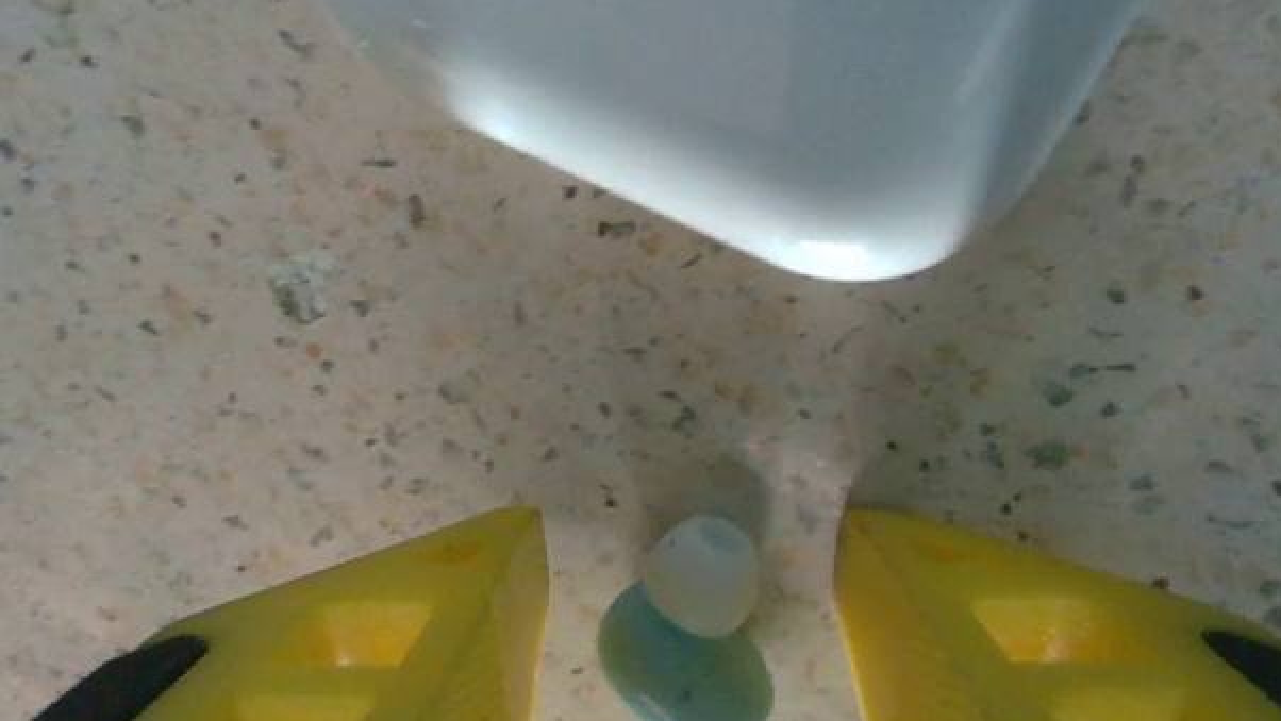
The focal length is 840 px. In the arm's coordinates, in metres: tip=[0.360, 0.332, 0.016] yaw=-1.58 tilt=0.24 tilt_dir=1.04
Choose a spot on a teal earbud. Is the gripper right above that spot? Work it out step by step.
Teal earbud: pixel (681, 668)
Going straight down, the gripper lands at: (696, 549)
Error right in the image ≈ 0.000 m
Error up in the image ≈ -0.010 m
Image right, in the arm's axes = (cos(yaw), sin(yaw)) = (cos(-1.58), sin(-1.58)) = (-0.009, -1.000)
Image up, in the arm's axes = (-sin(yaw), cos(yaw)) = (1.000, -0.009)
Move = error right * image right + error up * image up = 0.000 * (-0.009, -1.000) + (-0.010) * (1.000, -0.009) = (-0.010, 0.000) m
Target = tip + move = (0.360, 0.332) + (-0.010, 0.000) = (0.350, 0.332) m
Distance to move = sqrt((-0.010)^2 + 0.000^2) = 0.010 m
Lined up (within 0.02 m)? 0.010 < 0.02, so yes
